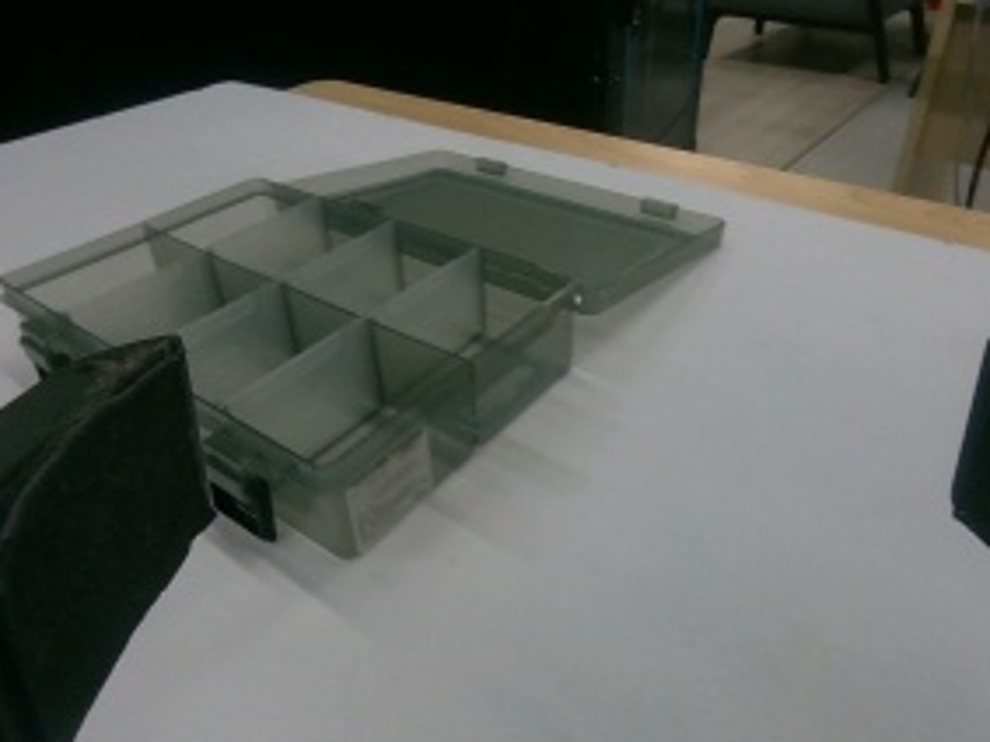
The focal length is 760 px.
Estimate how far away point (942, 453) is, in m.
0.27
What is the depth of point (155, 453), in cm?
7.9
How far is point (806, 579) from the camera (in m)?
0.23
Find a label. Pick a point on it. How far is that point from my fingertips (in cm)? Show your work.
Where the fingertips would meet: pixel (583, 418), depth ~ 11.2 cm
Label: pixel (393, 488), depth ~ 23.7 cm
Ahead = object depth - fingertip depth = 23.7 - 11.2 = 12.5 cm
Right of the fingertips ~ -4.9 cm
Down from the fingertips ~ 2.9 cm
Distance = sqrt(ahead**2 + right**2 + down**2) = sqrt(12.5**2 + (-4.9)**2 + 2.9**2) = 13.7 cm
